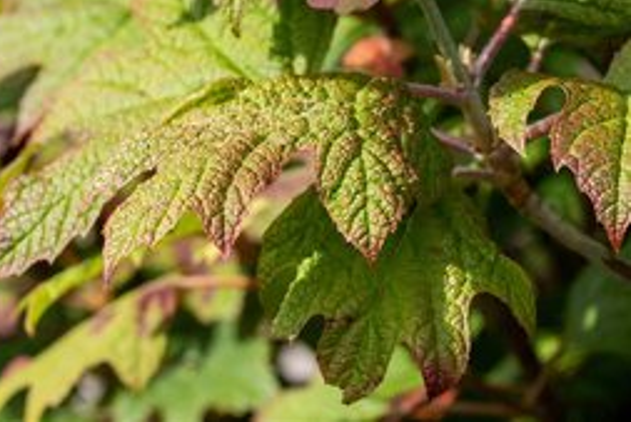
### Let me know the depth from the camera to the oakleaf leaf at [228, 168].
Roughly 0.923 m.

